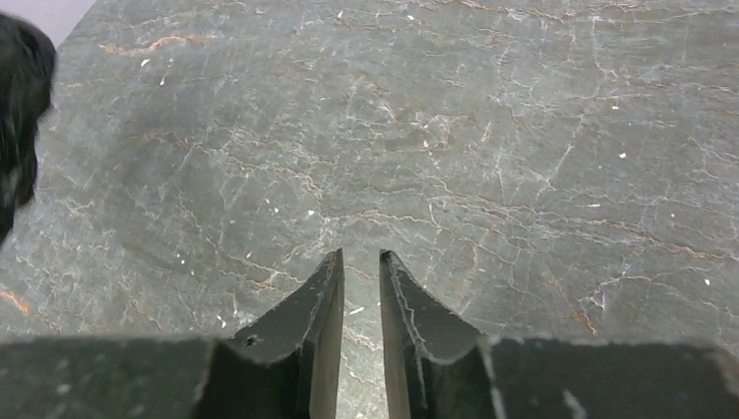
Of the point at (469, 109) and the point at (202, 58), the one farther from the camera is the point at (202, 58).
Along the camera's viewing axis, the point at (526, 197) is 210 millimetres out.
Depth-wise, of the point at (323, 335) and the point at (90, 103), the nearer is the point at (323, 335).
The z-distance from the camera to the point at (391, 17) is 294 millimetres.
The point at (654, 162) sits 192 millimetres from the camera.
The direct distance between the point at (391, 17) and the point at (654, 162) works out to 187 millimetres.
